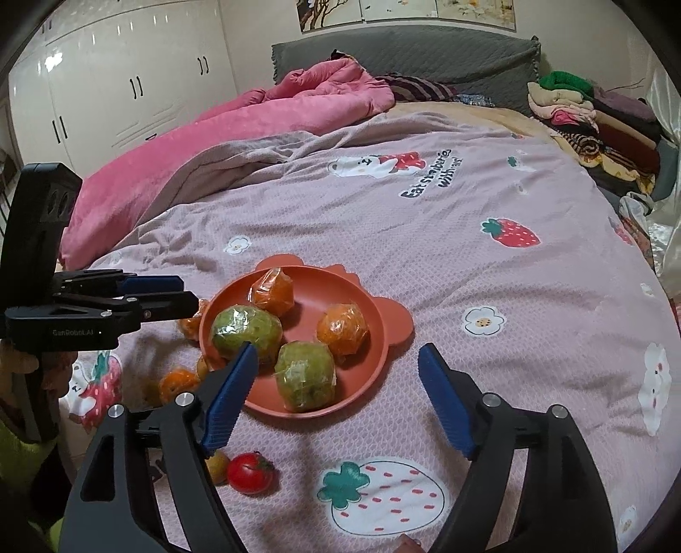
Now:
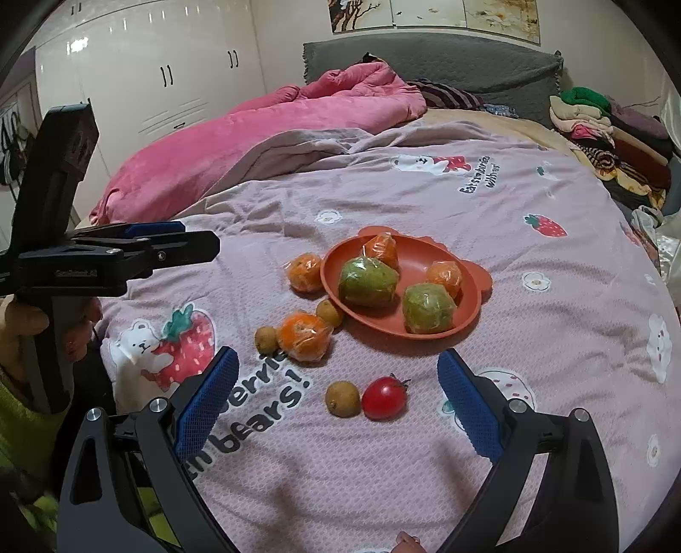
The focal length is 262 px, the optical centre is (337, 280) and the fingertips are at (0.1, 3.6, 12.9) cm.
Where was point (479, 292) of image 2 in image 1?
[385, 347]
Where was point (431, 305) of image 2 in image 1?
[292, 380]
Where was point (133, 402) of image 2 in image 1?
[66, 443]
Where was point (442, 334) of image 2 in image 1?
[315, 412]
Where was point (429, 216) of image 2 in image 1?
[351, 235]
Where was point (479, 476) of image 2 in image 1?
out of view
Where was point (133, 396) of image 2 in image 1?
[66, 438]
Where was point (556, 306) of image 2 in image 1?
[508, 359]
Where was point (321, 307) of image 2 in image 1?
[199, 363]
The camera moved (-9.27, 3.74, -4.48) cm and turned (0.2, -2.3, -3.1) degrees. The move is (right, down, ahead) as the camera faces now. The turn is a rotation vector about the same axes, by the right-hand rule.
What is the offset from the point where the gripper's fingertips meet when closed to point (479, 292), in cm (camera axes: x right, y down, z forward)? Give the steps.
Match in image 1: (385, 347)
Lens distortion: too large to triangulate
Depth: about 21.3 cm
Right of the camera: about 12.9 cm
Down from the camera: about 1.1 cm
Offset = (right, down, depth) - fingertips = (12.9, 1.1, 21.3) - (0.1, 3.6, 12.9) = (12.8, -2.5, 8.4) cm
Would closing now pinch that exact spot? no
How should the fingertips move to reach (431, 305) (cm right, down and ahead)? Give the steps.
Match in image 1: (292, 380)
Lens distortion: small
Without the rotation = (292, 380) rotated by (-0.2, 2.3, 3.1) degrees = (297, 378)
Shift in x = 297 - 431 = -134 px
Pixels from centre = 297 - 337 = -40 px
Depth = (focal length * move right - pixels from centre * move ahead) / shift = (262 * (-9.27) - (-40) * (-4.48)) / (-134) = (-2428.74 - 179.2) / (-134) = -2607.94 / (-134) = 19.5 cm
Right of the camera: about 7.4 cm
Down from the camera: about 2.0 cm
Offset = (right, down, depth) - fingertips = (7.4, 2.0, 19.5) - (0.1, 3.6, 12.9) = (7.3, -1.6, 6.6) cm
Would closing now pinch that exact spot? no
